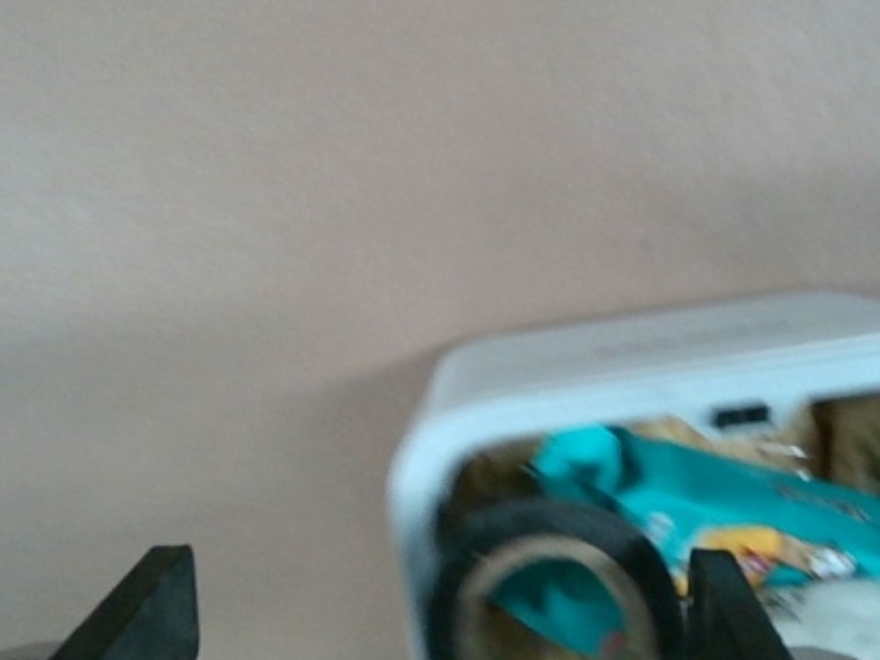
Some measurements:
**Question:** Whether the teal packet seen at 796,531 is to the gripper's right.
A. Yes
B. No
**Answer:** A. Yes

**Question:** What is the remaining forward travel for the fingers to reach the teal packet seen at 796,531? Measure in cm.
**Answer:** 1.9 centimeters

